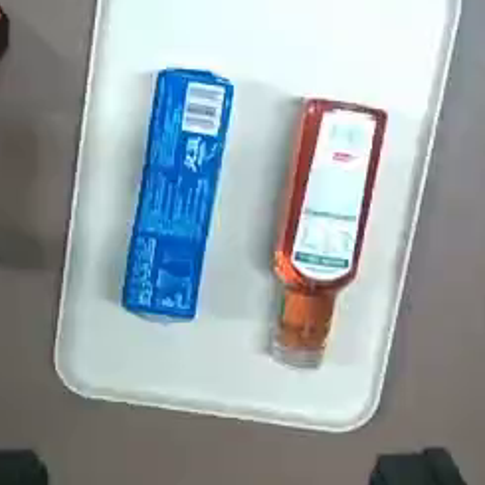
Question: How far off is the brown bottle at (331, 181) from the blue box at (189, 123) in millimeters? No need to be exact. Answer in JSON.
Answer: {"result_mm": 106}

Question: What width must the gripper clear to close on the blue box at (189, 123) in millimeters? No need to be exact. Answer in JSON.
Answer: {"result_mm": 51}

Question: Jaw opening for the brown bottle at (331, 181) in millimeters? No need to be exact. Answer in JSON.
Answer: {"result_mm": 58}

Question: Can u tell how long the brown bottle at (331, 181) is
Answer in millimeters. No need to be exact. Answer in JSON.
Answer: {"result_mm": 197}

